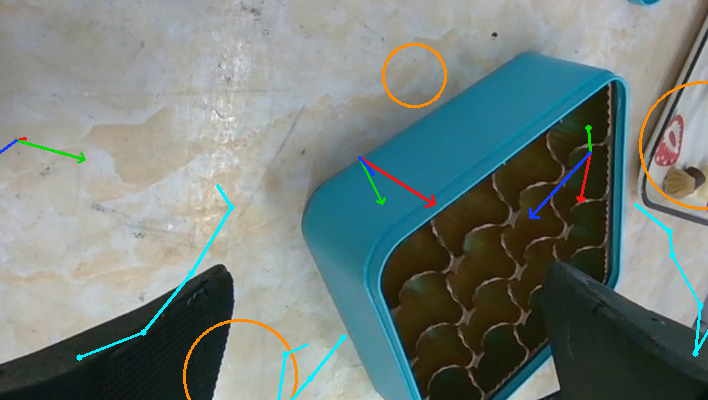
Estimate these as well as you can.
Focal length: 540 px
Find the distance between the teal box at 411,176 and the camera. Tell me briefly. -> Its depth is about 248 millimeters.
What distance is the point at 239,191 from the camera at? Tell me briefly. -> Roughly 241 millimeters.
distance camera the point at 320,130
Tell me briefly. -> Estimated at 254 millimeters.
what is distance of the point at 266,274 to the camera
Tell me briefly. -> The camera is 268 millimeters from the point at 266,274.
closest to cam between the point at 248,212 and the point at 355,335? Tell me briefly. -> I'd say the point at 248,212.
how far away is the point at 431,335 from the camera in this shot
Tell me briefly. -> About 295 millimeters from the camera.
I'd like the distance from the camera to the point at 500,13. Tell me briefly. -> 291 millimeters from the camera.
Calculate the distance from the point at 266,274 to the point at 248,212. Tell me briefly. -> Around 37 millimeters, point to point.
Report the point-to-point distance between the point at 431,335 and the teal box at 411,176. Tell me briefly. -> It comes to 99 millimeters.
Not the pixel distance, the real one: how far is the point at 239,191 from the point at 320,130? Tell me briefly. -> I'd say 47 millimeters.
